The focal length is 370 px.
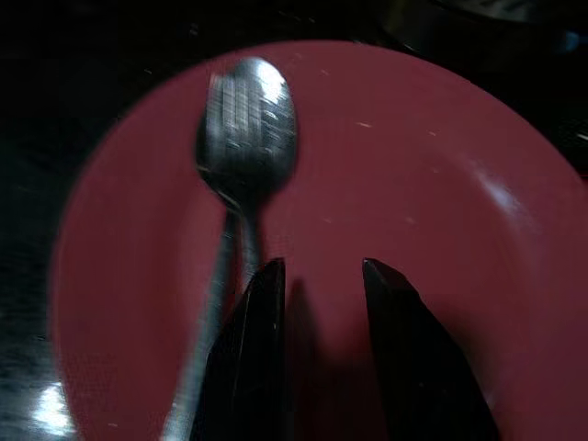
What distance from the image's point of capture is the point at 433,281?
0.468 feet

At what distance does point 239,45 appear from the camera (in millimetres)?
198

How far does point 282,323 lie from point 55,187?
0.112 meters

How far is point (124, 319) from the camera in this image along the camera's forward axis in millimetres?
114

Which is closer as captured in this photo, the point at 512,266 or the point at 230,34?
the point at 512,266

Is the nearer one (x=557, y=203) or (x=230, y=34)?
(x=557, y=203)

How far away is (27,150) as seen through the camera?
0.151 m

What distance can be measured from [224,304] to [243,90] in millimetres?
87

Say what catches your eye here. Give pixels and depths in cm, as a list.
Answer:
- spoon (246, 128): 14.9 cm

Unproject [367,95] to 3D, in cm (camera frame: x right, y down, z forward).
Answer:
(3.5, -5.3, 17.0)

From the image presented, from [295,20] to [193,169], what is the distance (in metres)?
0.122

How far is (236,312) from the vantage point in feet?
0.275

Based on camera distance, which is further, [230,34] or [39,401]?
[230,34]

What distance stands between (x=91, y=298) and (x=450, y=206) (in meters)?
0.140

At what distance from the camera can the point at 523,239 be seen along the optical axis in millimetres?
155

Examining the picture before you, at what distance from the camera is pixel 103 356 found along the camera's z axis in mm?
106

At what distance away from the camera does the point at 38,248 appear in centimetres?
13.1

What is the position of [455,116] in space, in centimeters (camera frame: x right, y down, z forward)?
(7.5, -4.3, 17.0)
